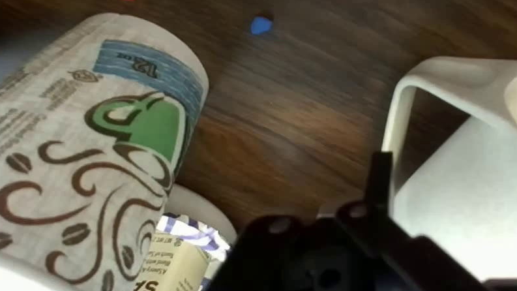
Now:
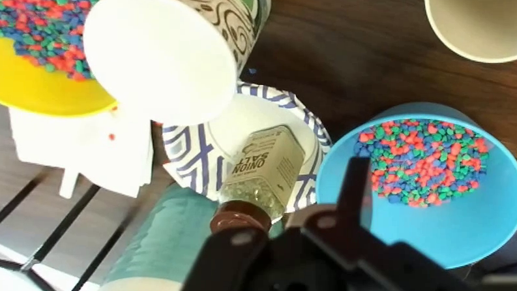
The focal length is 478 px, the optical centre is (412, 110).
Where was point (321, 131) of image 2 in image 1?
hidden
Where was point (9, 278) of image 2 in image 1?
out of view
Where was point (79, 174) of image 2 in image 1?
out of view
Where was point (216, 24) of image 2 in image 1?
[90, 271]
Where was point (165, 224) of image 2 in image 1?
out of view
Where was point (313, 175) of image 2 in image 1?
hidden
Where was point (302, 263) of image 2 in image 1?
on the gripper
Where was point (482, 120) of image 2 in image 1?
hidden
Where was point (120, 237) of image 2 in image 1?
out of view
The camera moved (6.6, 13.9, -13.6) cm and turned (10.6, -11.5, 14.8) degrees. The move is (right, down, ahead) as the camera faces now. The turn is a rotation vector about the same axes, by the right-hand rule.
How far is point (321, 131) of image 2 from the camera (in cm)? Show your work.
Same point in image 1: hidden, so can't triangulate
Estimated depth ≈ 40.8 cm
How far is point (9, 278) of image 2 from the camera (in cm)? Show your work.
Same point in image 1: out of view, so can't triangulate
Estimated depth ≈ 57.2 cm
